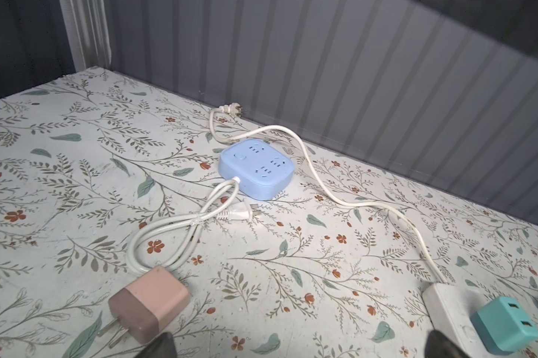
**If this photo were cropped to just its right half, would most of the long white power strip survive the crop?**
Yes

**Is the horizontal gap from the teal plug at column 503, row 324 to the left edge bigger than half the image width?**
Yes

